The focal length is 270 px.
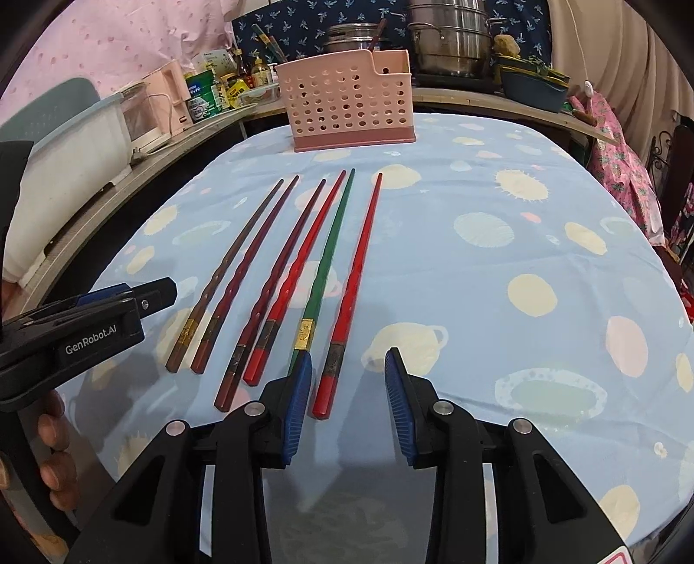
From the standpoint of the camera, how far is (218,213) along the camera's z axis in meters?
0.273

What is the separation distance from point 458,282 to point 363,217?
99 millimetres

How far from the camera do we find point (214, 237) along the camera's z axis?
0.781 feet

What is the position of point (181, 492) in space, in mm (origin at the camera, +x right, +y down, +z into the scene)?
(-42, 51, 43)

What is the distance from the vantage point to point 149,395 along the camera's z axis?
13.2 centimetres

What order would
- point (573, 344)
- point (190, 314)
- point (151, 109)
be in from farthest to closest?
point (151, 109)
point (190, 314)
point (573, 344)

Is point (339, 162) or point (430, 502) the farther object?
point (339, 162)

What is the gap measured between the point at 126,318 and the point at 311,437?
99 millimetres

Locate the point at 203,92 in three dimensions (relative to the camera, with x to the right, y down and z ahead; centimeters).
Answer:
(-49.2, -67.6, 62.2)

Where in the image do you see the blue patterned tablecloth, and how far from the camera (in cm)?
(498, 277), 15.5 cm

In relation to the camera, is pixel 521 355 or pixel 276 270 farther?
pixel 276 270

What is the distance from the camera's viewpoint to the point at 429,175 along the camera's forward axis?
256 millimetres

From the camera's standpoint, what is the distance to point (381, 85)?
280 millimetres

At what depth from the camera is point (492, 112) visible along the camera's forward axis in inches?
19.04

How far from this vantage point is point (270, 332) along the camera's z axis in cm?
15.0

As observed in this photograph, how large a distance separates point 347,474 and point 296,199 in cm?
24.1

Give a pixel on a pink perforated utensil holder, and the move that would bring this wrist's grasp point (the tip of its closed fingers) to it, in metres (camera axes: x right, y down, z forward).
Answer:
[347, 108], offset (-0.003, -0.292, 0.185)

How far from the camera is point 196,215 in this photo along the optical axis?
283 mm

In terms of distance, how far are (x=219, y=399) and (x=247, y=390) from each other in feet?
0.056
